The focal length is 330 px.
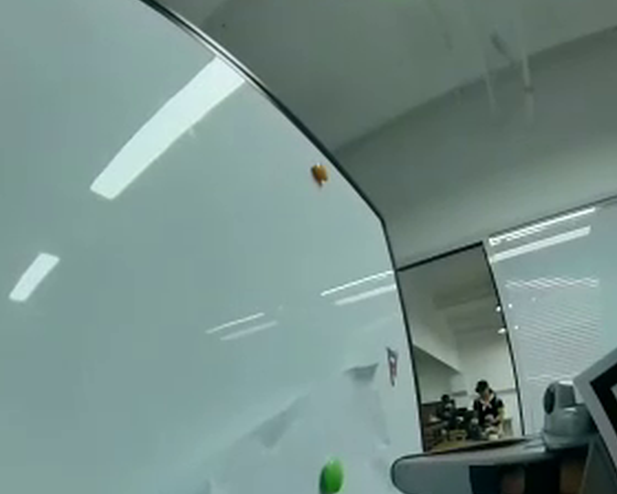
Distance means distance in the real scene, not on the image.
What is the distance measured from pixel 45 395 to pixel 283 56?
100.37 inches

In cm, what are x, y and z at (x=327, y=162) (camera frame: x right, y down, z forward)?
(3.0, -12.9, 54.4)

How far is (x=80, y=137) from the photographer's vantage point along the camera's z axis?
0.16m

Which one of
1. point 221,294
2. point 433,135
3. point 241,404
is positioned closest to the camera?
point 241,404

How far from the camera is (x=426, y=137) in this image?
9.442 feet

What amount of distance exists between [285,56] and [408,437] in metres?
2.39

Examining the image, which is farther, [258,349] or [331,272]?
[331,272]

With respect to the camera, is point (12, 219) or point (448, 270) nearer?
point (12, 219)

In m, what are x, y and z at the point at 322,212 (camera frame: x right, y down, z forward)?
(0.018, -0.042, 0.433)

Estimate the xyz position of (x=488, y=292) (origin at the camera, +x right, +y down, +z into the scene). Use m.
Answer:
(1.349, 0.268, 2.522)

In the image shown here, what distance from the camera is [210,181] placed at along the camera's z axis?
0.25m

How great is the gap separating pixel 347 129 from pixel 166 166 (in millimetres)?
2944

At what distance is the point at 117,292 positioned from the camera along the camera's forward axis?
0.455 feet

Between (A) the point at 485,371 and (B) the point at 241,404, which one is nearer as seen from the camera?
(B) the point at 241,404

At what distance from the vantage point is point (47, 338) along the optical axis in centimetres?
9.9

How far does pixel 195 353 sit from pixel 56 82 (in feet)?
0.58

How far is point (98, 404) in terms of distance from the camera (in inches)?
4.14

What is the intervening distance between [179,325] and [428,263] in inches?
108.21

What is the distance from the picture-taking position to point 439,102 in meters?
2.88

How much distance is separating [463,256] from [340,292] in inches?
100.11

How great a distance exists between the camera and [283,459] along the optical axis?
0.636ft

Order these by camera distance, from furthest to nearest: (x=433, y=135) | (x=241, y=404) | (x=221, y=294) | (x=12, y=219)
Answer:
(x=433, y=135), (x=221, y=294), (x=241, y=404), (x=12, y=219)

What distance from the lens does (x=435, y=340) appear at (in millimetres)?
2715
